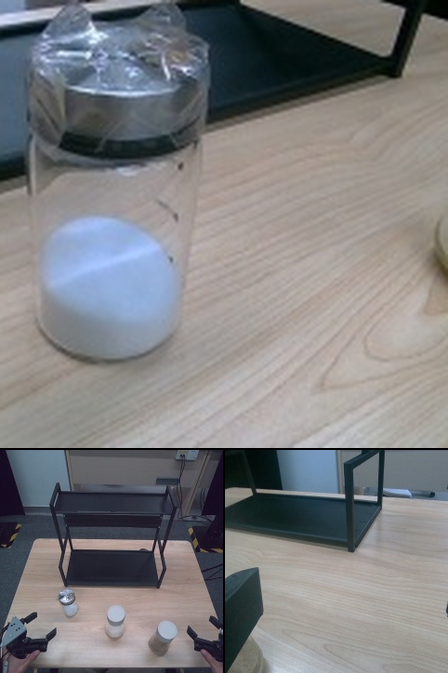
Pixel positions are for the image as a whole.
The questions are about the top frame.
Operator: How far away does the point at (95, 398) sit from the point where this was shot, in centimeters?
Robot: ~20.3 centimeters
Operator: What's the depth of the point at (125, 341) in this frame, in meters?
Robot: ~0.216 meters
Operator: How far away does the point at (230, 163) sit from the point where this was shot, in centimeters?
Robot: ~37.1 centimeters
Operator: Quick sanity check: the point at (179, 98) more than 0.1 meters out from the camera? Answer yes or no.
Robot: yes
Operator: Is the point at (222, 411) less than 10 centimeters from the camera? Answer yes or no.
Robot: no
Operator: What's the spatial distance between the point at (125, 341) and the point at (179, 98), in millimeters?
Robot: ~92 millimeters
